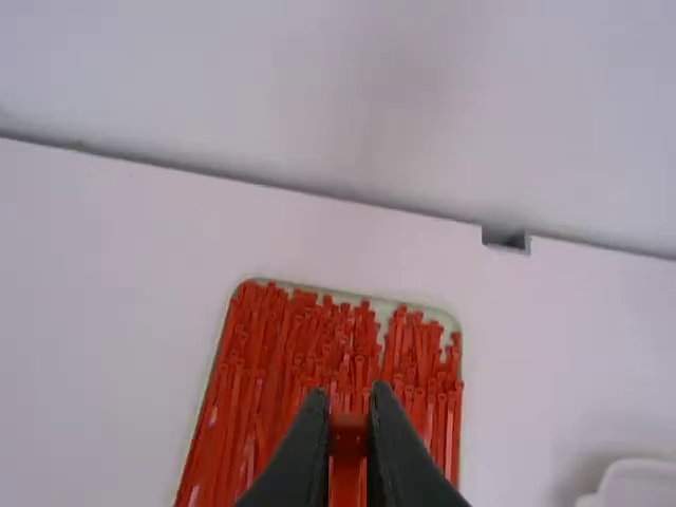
From the viewpoint of this photo, the spot at (400, 376) is 17.0 inches away.
Taking depth into account, the spot at (43, 156) and the spot at (60, 294) are 7.6 inches apart.
The depth of the spot at (60, 294) is 17.3 inches.
The z-distance from the camera to the spot at (106, 298) is 17.4 inches.
Along the camera's viewing axis, the spot at (216, 147) is 20.1 inches out.
The distance between the camera and the spot at (145, 116) comes out to 18.9 inches.
By my estimate, the spot at (43, 156) is 20.0 inches from the camera.
